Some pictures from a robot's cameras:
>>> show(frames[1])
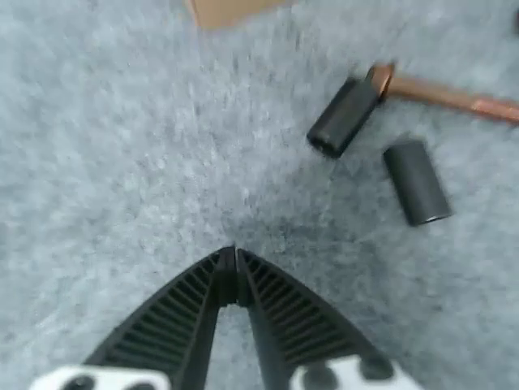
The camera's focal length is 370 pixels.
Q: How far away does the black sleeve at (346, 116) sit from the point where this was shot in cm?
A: 15.7
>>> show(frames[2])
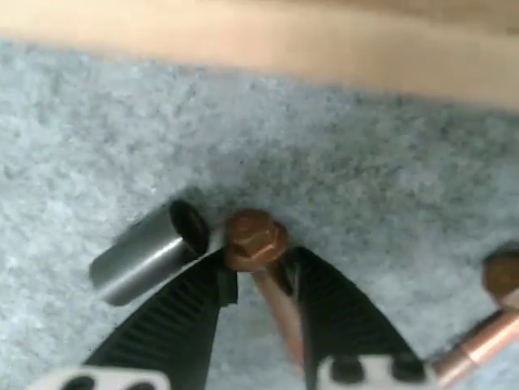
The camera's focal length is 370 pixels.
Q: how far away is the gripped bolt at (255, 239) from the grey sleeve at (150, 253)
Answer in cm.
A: 2.9
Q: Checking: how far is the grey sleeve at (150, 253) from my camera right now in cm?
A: 10.2
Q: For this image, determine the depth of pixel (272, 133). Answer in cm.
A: 10.3
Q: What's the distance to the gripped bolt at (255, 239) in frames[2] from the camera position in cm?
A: 10.2
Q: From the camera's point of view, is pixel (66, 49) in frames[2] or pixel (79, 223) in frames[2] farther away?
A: pixel (79, 223) in frames[2]
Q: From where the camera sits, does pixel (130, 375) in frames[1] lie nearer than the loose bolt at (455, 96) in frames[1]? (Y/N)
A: Y
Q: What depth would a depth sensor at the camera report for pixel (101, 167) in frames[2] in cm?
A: 10.8
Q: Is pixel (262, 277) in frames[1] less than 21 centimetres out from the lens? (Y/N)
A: Y
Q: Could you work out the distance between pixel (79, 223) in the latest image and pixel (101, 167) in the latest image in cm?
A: 2.2
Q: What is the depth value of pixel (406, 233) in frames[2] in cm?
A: 11.7
